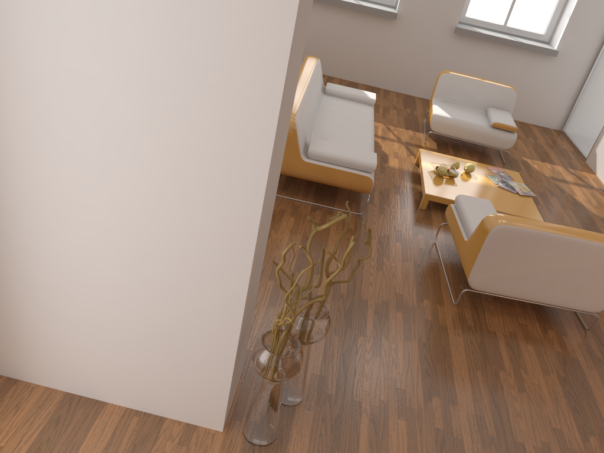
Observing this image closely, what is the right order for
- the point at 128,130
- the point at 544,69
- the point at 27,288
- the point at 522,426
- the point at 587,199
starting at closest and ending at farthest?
1. the point at 128,130
2. the point at 27,288
3. the point at 522,426
4. the point at 587,199
5. the point at 544,69

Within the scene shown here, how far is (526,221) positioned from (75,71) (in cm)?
251

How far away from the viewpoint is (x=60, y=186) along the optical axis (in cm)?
173

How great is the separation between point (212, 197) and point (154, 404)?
1068 mm

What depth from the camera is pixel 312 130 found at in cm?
443

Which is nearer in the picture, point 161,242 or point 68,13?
point 68,13

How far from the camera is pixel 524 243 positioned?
3.02 meters

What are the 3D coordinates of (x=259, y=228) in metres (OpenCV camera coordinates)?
(-0.14, 0.01, 1.73)

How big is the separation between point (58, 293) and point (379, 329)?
174 cm

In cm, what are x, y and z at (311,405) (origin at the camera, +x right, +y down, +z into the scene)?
(4, 84, 245)

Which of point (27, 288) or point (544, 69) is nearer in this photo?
point (27, 288)

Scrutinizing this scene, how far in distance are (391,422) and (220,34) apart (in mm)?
1892

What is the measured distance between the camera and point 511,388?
2.80m

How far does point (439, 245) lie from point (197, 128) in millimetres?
2767

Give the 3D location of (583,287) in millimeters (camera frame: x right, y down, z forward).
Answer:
(1696, 368, 3156)

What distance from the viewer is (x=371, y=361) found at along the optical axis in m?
2.77

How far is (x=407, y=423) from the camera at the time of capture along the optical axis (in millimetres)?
2472

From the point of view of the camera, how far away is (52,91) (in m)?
1.56

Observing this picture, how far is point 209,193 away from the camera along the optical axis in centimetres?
166

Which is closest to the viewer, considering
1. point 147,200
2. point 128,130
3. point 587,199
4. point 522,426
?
point 128,130

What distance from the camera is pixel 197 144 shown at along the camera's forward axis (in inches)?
62.2

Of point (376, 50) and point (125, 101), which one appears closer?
point (125, 101)

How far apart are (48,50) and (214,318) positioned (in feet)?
3.38
